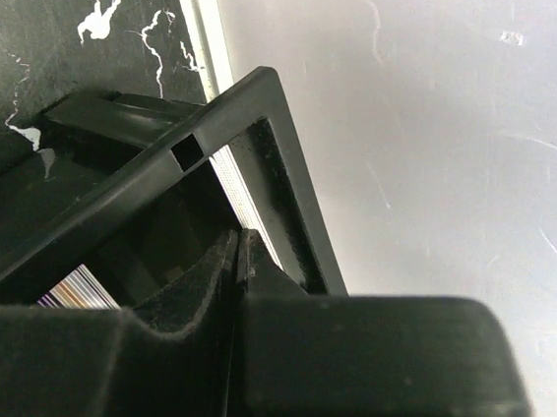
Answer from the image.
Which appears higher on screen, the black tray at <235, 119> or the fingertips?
The black tray at <235, 119>.
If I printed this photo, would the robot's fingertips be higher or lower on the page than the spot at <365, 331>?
Higher.
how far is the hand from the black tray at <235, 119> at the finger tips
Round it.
About 5 cm.
